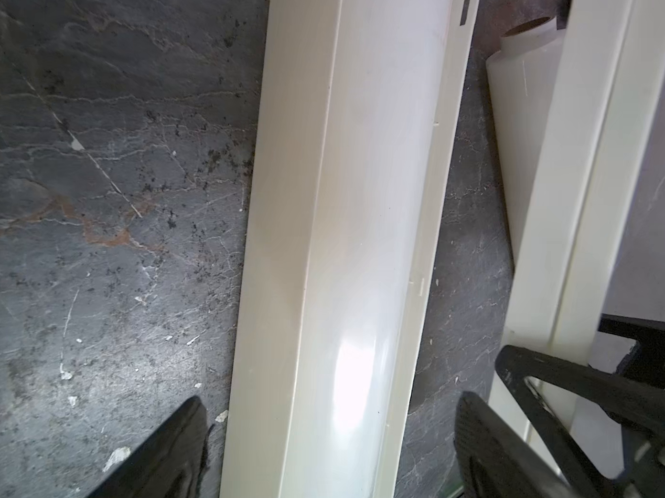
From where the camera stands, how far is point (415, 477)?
341 mm

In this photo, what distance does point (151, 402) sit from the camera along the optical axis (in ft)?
0.547

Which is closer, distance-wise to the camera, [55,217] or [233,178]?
[55,217]

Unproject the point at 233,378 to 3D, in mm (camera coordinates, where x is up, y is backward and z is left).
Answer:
(-68, -185, 56)

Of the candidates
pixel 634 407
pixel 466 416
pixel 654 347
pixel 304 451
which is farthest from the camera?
pixel 654 347

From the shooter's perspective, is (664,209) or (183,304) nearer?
(183,304)

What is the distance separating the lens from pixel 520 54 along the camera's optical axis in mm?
241

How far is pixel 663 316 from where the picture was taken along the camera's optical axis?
482 millimetres

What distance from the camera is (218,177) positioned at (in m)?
0.163

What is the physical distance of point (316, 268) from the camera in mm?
145

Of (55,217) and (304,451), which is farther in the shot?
(304,451)

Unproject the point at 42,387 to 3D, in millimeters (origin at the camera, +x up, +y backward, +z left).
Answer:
(-55, -138, 123)

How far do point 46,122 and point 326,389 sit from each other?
0.522 feet

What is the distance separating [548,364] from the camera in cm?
14.8

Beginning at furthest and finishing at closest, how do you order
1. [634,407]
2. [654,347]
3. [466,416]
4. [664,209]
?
[664,209]
[654,347]
[634,407]
[466,416]

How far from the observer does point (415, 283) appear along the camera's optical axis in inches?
7.22

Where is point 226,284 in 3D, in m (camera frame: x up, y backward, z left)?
(-0.018, -0.178, 0.058)

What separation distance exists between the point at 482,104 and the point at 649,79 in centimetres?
17.3

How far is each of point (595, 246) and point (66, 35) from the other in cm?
23.2

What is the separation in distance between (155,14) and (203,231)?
92 millimetres

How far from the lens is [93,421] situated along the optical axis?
0.500 feet

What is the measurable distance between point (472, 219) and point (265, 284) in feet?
0.759

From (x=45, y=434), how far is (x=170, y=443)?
114mm
